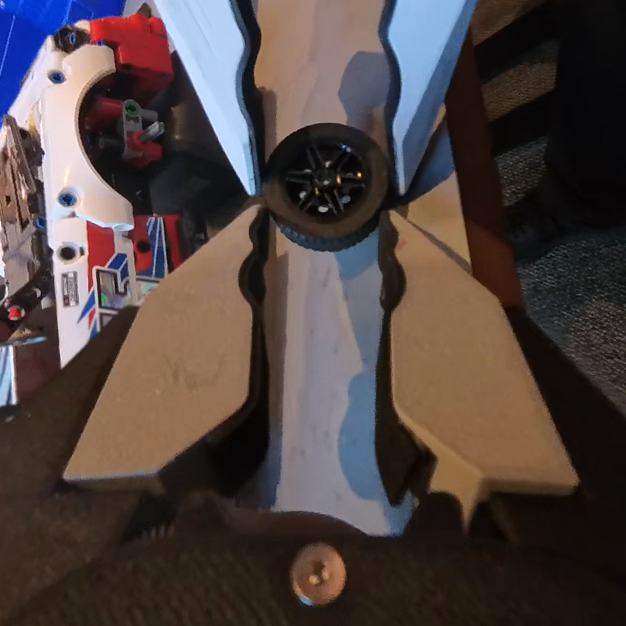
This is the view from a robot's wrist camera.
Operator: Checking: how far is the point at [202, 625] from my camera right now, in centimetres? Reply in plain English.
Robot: Looking through the camera, the point at [202, 625] is about 5.1 centimeters away.
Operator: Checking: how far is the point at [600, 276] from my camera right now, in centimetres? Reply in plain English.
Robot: Looking through the camera, the point at [600, 276] is about 70.7 centimeters away.
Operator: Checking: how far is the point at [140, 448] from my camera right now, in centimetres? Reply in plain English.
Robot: Looking through the camera, the point at [140, 448] is about 7.1 centimeters away.
